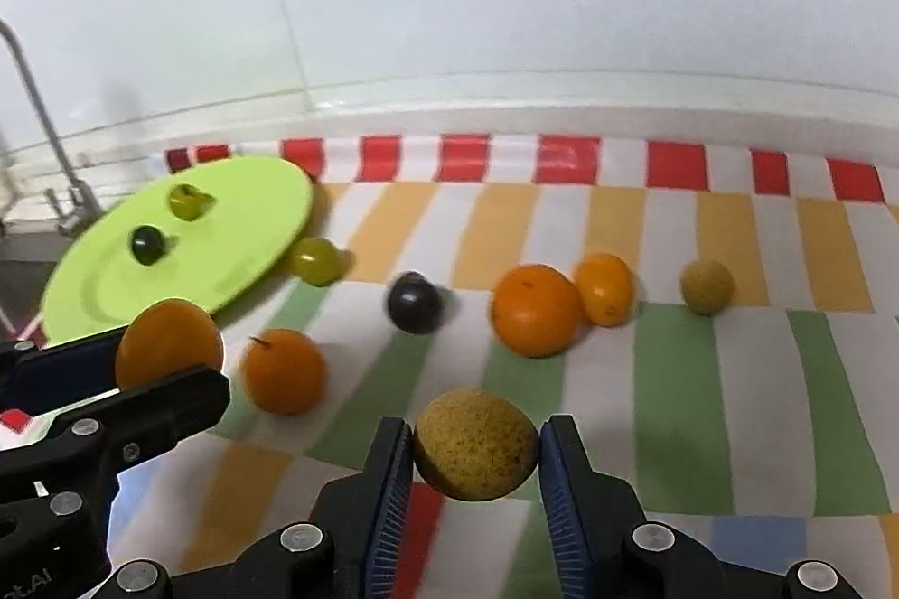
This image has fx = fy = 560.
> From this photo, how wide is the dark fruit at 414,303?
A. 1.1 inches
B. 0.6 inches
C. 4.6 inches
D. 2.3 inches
A. 1.1 inches
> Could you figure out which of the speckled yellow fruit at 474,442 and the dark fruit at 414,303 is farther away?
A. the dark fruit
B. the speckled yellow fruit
A. the dark fruit
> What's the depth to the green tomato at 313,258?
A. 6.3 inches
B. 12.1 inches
B. 12.1 inches
